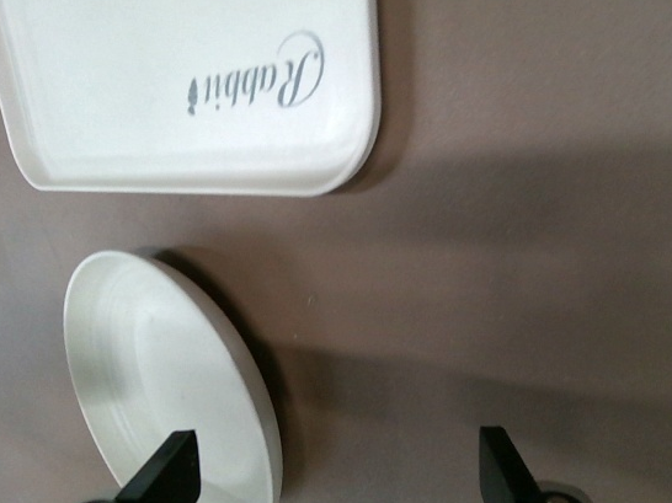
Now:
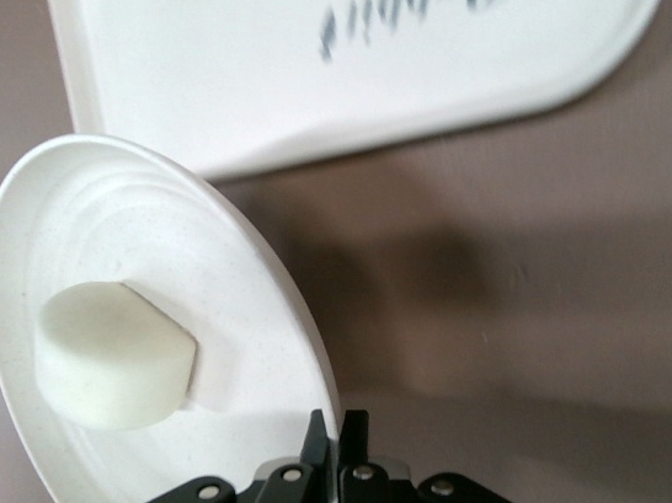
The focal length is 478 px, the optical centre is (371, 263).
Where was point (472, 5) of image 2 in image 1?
[280, 100]
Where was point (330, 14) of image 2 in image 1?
[194, 81]
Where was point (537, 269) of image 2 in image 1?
[323, 293]
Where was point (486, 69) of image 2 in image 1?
[289, 149]
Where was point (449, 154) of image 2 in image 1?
[271, 203]
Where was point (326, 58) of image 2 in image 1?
[190, 111]
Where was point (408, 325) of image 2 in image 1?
[250, 319]
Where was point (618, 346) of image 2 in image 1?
[368, 351]
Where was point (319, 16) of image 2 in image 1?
[187, 81]
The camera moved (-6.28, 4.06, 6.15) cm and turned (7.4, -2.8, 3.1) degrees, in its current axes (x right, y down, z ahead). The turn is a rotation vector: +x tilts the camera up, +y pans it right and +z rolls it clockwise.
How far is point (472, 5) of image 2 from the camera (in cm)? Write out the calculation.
In image 1: (280, 100)
Lens distortion: small
Corrected for the turn = (280, 100) rotated by (-7.4, 2.8, -3.1) degrees = (300, 172)
Shift in x = 300 - 472 = -172 px
Pixels from centre = 300 - 371 = -71 px
Depth = (focal length * move right - pixels from centre * move ahead) / shift = (478 * (-6.28) - (-71) * 6.15) / (-172) = (-3001.84 - (-436.65)) / (-172) = -2565.19 / (-172) = 14.9 cm
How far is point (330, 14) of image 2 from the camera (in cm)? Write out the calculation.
In image 1: (194, 81)
Lens distortion: small
Corrected for the turn = (194, 81) rotated by (-7.4, 2.8, -3.1) degrees = (219, 160)
Shift in y = 160 - 14 = 146 px
Pixels from centre = 160 - 263 = -103 px
Depth = (focal length * move down - pixels from centre * move ahead) / shift = (478 * 4.06 - (-103) * 6.15) / 146 = (1940.68 - (-633.45)) / 146 = 2574.13 / 146 = 17.6 cm
